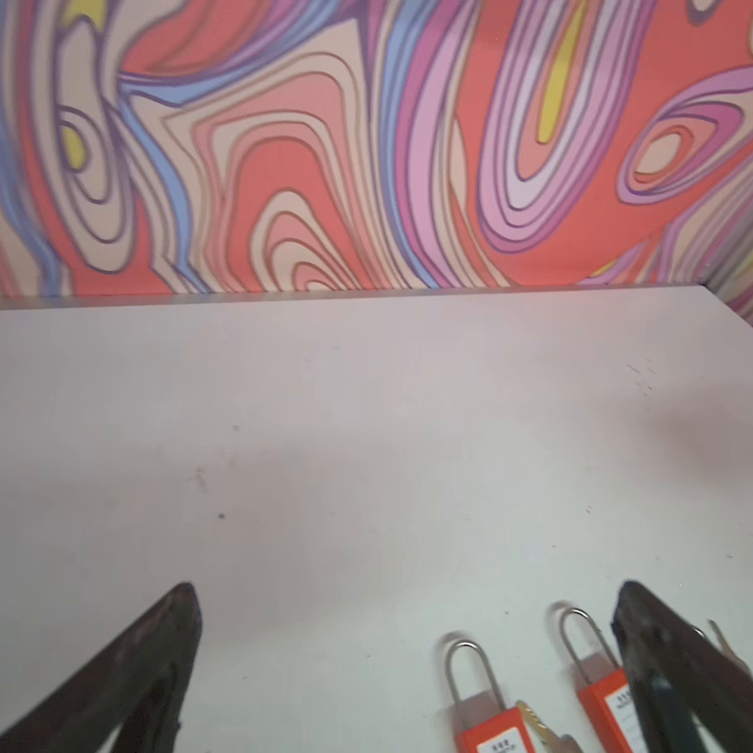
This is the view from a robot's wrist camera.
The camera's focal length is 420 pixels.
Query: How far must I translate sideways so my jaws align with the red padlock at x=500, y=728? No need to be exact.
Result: right by 6cm
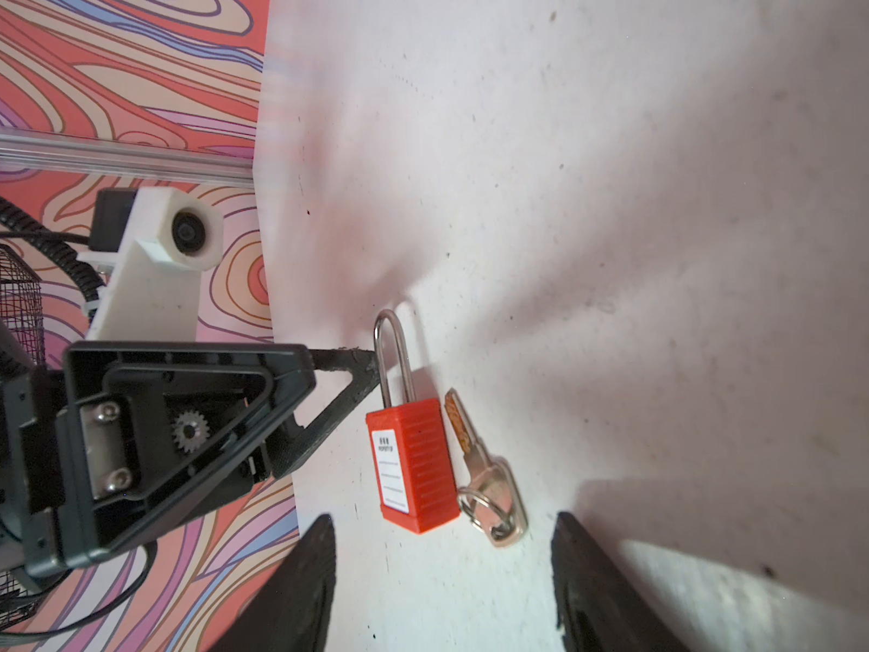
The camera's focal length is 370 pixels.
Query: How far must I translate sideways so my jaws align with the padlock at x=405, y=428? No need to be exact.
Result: left by 1cm
